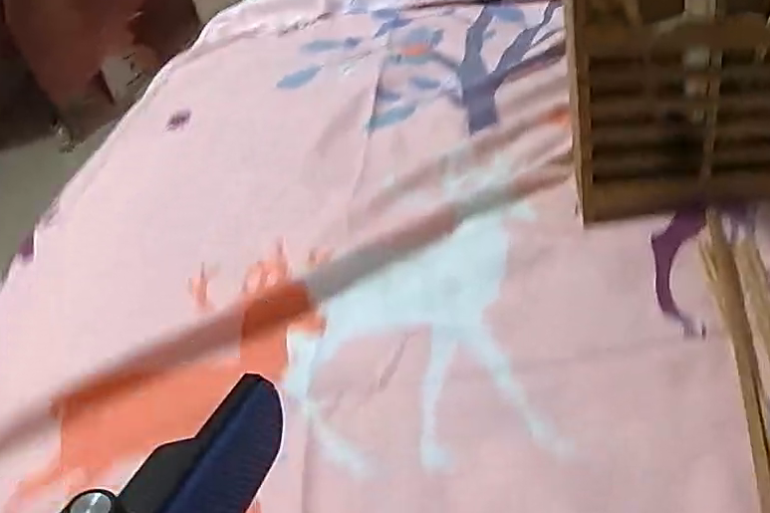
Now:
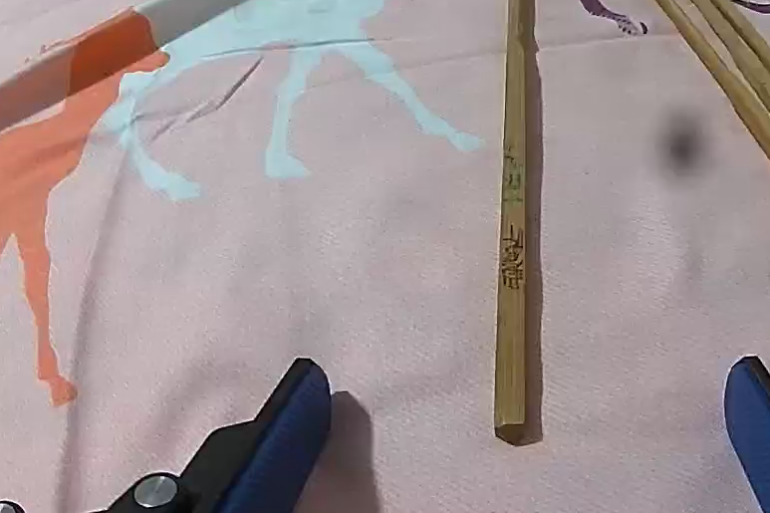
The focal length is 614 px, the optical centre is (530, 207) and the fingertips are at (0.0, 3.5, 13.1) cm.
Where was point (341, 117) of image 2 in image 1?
[474, 414]
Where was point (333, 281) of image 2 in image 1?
out of view
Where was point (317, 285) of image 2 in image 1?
out of view
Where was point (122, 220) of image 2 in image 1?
[316, 485]
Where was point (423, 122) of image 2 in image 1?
[535, 431]
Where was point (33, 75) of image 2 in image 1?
[211, 324]
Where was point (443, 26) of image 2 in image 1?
[549, 324]
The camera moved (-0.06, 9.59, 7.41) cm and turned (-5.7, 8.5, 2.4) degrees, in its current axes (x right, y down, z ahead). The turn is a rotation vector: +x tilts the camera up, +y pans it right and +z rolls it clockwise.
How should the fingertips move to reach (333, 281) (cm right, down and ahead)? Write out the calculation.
Same point in image 1: out of view, so can't triangulate
Estimated depth ≈ 13.9 cm
Right of the camera = (x - centre x) × depth / focal length = (333 - 530) × 13.9 / 614 = -4.5 cm
Down from the camera = (y - centre y) × depth / focal length = (281 - 207) × 13.9 / 614 = 1.7 cm
Offset = (right, down, depth) - fingertips = (-4.5, 1.7, 13.9) - (0.0, 3.5, 13.1) = (-4.5, -1.8, 0.8) cm
Between the fingers? maybe
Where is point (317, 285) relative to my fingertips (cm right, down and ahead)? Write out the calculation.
Same point in image 1: out of view, so can't triangulate
Estimated depth ≈ 13.8 cm
Right of the camera ≈ -5.0 cm
Down from the camera ≈ 1.8 cm
Offset = (right, down, depth) - fingertips = (-5.0, 1.8, 13.8) - (0.0, 3.5, 13.1) = (-5.0, -1.7, 0.7) cm
Between the fingers? no
